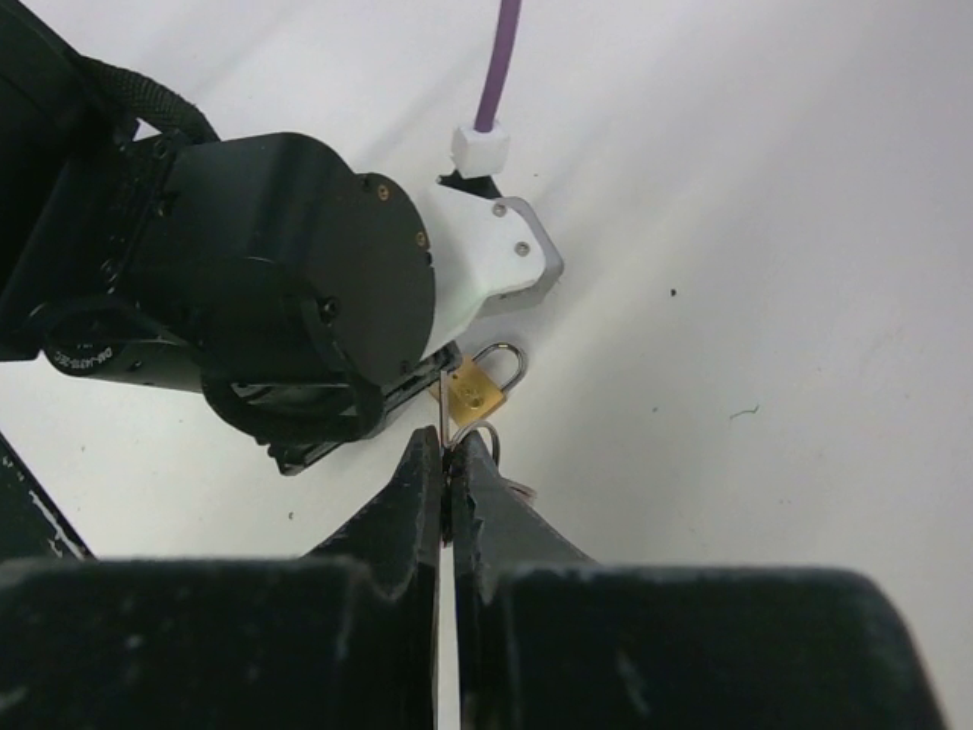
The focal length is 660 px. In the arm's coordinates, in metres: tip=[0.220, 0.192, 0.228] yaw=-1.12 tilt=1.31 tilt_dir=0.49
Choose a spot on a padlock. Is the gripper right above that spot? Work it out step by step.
Padlock: at (475, 396)
Where the gripper would land: (518, 568)
Error right in the image ≈ -0.020 m
Error up in the image ≈ 0.095 m
Image right, in the arm's axes = (cos(yaw), sin(yaw)) = (cos(-1.12), sin(-1.12)) = (0.436, -0.900)
Image up, in the arm's axes = (-sin(yaw), cos(yaw)) = (0.900, 0.436)
Move = error right * image right + error up * image up = -0.020 * (0.436, -0.900) + 0.095 * (0.900, 0.436) = (0.077, 0.059) m
Goal = tip + move = (0.220, 0.192) + (0.077, 0.059) = (0.297, 0.251) m
Length of the move = sqrt(0.077^2 + 0.059^2) = 0.097 m
Lined up (within 0.02 m)? 0.097 >= 0.02, so no
